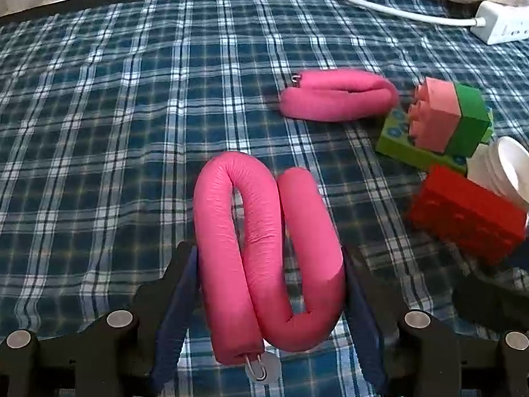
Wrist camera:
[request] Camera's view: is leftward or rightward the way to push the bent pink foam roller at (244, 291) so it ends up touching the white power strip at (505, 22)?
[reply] rightward
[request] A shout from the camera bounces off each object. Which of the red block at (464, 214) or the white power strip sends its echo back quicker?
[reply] the red block
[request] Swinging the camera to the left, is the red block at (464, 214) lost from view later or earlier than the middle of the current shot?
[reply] earlier
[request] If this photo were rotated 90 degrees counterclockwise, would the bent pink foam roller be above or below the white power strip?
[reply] below
